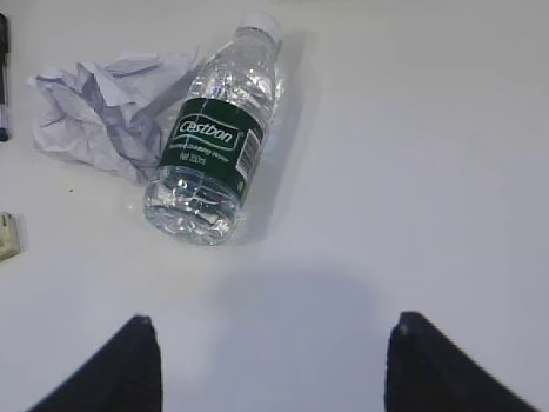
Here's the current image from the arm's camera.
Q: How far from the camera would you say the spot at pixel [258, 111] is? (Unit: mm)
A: Approximately 389 mm
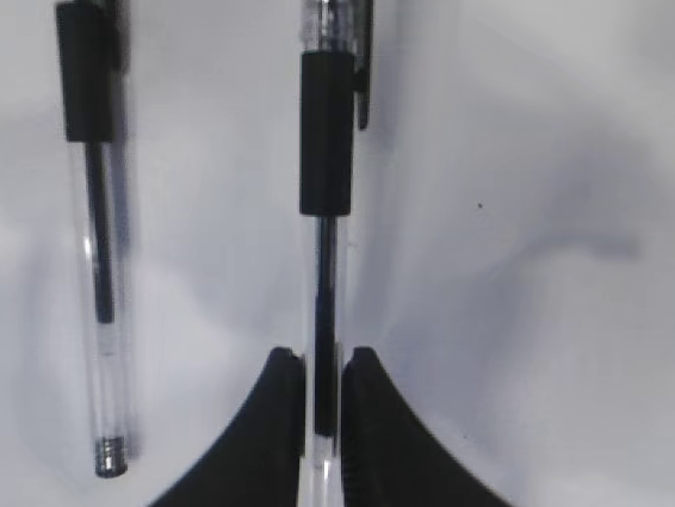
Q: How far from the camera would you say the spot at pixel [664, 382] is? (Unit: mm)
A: Approximately 142 mm
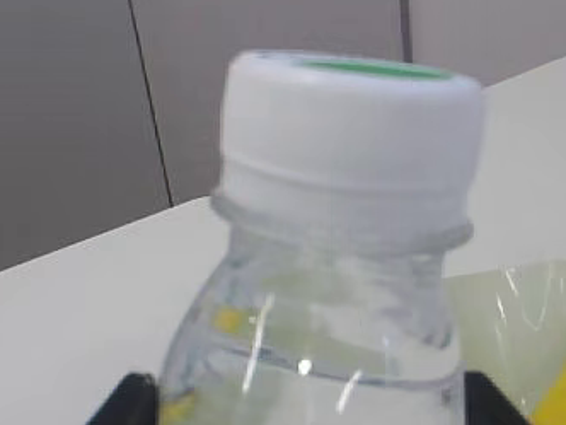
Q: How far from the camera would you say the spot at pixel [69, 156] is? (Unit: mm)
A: Approximately 1116 mm
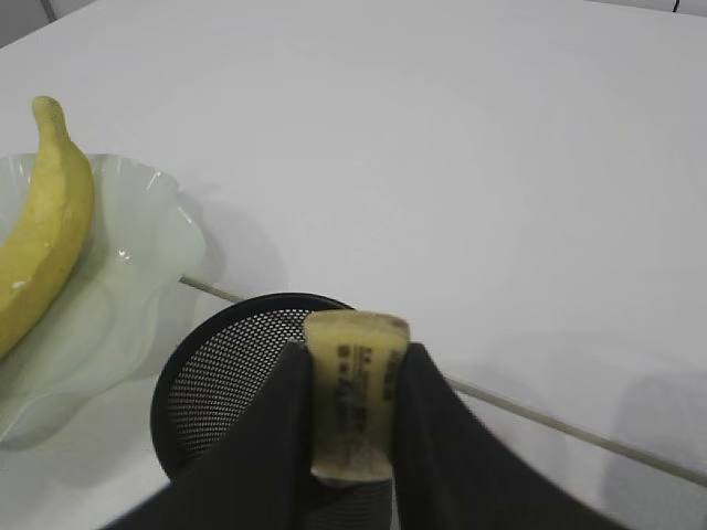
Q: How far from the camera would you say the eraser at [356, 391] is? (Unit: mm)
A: Approximately 106 mm
